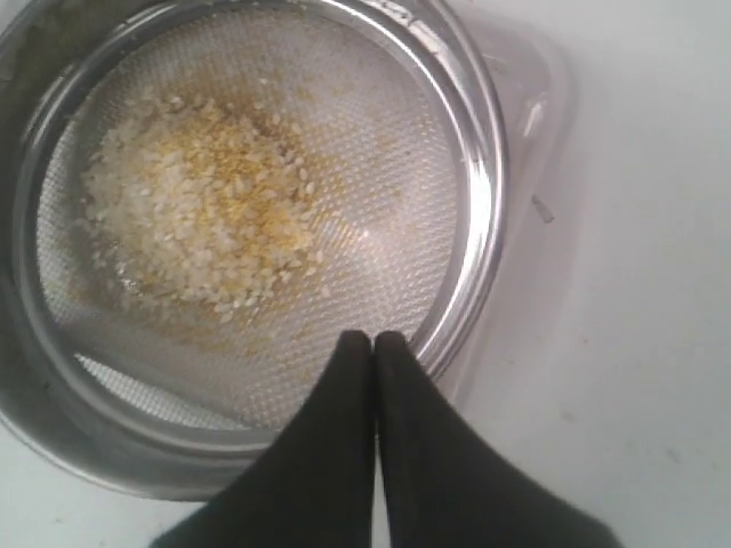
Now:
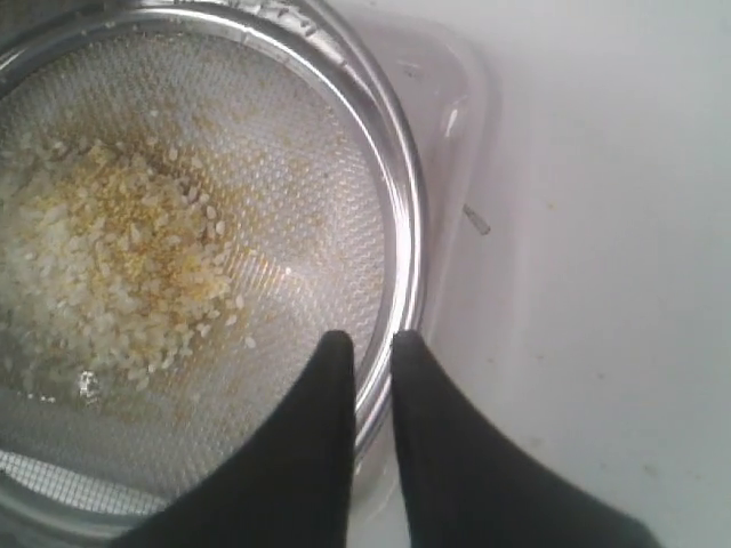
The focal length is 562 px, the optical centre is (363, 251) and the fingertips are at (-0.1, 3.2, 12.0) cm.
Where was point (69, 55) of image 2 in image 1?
[193, 22]
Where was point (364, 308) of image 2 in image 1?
[431, 275]
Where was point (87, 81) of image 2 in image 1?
[207, 46]
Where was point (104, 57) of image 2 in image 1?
[224, 27]
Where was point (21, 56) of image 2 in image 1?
[155, 17]
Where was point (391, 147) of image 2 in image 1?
[474, 131]
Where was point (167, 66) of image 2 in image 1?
[278, 41]
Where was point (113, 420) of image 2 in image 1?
[194, 347]
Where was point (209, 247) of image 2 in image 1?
[298, 204]
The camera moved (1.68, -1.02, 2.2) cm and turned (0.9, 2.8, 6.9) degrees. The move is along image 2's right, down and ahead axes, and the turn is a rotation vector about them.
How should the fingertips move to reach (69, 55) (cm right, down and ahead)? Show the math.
Same point in image 1: (193, 22)
Lens distortion: small
Without the rotation = (193, 22) rotated by (-0.9, -2.8, -6.9) degrees = (137, 52)
Parallax in x = 137 - 69 = 68 px
Pixels from centre = 137 - 363 = -226 px
Depth = (focal length * move right - pixels from centre * move ahead) / parallax = (562 * 1.68 - (-226) * 2.2) / 68 = (944.16 - (-497.2)) / 68 = 1441.36 / 68 = 21.2 cm
Right of the camera = (x - centre x) * depth / focal length = (69 - 363) * 21.2 / 562 = -11.1 cm
Down from the camera = (y - centre y) * depth / focal length = (55 - 251) * 21.2 / 562 = -7.4 cm
From the fingertips = (right, down, depth) - fingertips = (-11.1, -7.4, 21.2) - (-0.1, 3.2, 12.0) = (-11.0, -10.6, 9.2) cm
If I closed now, would that point be between the fingertips? no
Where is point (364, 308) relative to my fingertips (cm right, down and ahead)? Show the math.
Same point in image 1: (431, 275)
Lens distortion: small
Without the rotation = (431, 275) rotated by (-0.9, -2.8, -6.9) degrees = (406, 277)
Parallax in x = 406 - 364 = 42 px
Pixels from centre = 406 - 363 = 43 px
Depth = (focal length * move right - pixels from centre * move ahead) / parallax = (562 * 1.68 - 43 * 2.2) / 42 = (944.16 - 94.6) / 42 = 849.56 / 42 = 20.2 cm
Right of the camera = (x - centre x) * depth / focal length = (364 - 363) * 20.2 / 562 = 0.0 cm
Down from the camera = (y - centre y) * depth / focal length = (308 - 251) * 20.2 / 562 = 2.0 cm
From the fingertips = (right, down, depth) - fingertips = (0.0, 2.0, 20.2) - (-0.1, 3.2, 12.0) = (0.1, -1.2, 8.2) cm
If I closed now, would that point be between the fingertips? no
